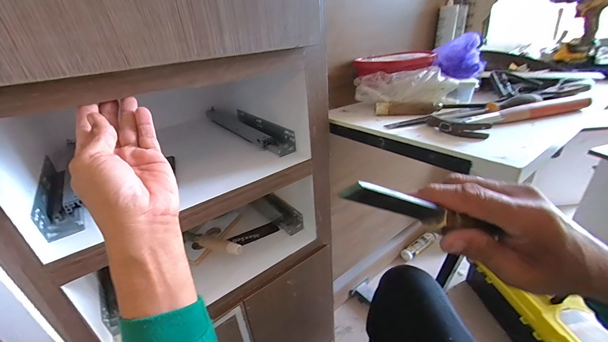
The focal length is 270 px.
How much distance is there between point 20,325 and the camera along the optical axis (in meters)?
0.319

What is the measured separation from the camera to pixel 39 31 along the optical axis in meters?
0.246

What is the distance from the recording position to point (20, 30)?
0.239 m

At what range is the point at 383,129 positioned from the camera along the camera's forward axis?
0.484 meters

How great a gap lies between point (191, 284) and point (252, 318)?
13.98 inches

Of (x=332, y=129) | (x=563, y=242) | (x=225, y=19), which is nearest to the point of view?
(x=563, y=242)

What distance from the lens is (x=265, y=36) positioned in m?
0.380

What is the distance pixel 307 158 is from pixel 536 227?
39.7 centimetres

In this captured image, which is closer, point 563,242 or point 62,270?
point 563,242

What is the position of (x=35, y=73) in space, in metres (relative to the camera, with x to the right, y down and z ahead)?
(-0.254, -0.093, 0.253)

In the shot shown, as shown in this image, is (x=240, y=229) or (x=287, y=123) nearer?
(x=287, y=123)

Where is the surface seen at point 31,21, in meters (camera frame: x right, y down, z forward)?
(-0.247, -0.135, 0.242)

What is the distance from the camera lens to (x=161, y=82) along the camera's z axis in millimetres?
336

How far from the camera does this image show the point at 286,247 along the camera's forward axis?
0.644m

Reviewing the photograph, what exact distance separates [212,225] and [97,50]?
495 millimetres

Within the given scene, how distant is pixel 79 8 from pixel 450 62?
675 mm

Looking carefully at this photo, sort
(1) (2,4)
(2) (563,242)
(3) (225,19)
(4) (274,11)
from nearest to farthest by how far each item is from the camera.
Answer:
1. (2) (563,242)
2. (1) (2,4)
3. (3) (225,19)
4. (4) (274,11)

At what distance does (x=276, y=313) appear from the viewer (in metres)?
0.627

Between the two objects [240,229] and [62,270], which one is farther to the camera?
[240,229]

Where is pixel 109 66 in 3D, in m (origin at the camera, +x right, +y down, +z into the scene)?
(-0.207, -0.111, 0.284)

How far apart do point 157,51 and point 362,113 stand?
414mm

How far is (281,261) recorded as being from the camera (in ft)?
1.977

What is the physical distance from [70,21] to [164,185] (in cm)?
18.0
